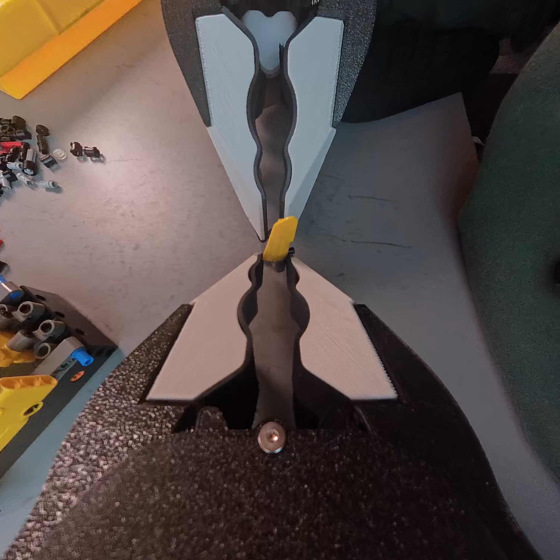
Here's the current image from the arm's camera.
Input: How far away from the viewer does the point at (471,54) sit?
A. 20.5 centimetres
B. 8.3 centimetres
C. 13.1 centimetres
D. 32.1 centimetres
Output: A. 20.5 centimetres
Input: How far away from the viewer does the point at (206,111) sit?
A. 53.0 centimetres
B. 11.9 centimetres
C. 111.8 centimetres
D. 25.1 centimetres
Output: B. 11.9 centimetres
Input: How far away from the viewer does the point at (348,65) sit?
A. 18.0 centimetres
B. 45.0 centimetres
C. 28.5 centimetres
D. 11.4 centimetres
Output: D. 11.4 centimetres
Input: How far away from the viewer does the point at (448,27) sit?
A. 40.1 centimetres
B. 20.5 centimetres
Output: B. 20.5 centimetres
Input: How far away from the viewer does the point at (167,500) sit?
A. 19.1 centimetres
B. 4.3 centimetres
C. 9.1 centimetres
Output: B. 4.3 centimetres
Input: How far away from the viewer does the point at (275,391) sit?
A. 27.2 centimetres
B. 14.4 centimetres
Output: B. 14.4 centimetres
